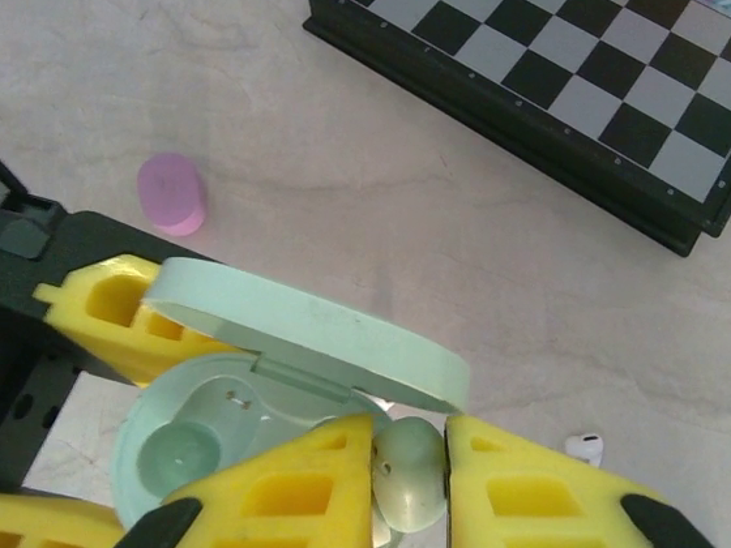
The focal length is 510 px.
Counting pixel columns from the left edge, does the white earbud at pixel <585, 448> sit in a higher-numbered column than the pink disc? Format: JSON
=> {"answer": "yes"}
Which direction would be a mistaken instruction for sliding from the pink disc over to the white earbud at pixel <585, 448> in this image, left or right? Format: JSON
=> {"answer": "left"}
